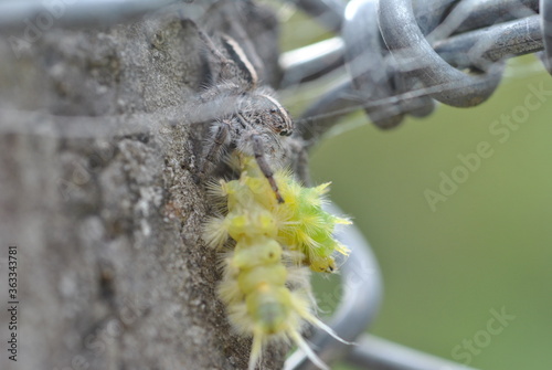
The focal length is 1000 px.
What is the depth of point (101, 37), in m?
0.072
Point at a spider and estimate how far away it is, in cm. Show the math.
Location: (241, 111)
Edge pixels: (194, 24), (278, 201)
Size in the image = √((278 − 194)² + (201 − 24)²) = 196 px
Real size ≈ 1.7 cm
Distance from the camera = focal length × real size ÷ size in the image = 1000 × 1.7 ÷ 196 = 8.7 cm
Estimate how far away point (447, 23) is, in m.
0.088
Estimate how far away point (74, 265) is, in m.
0.068
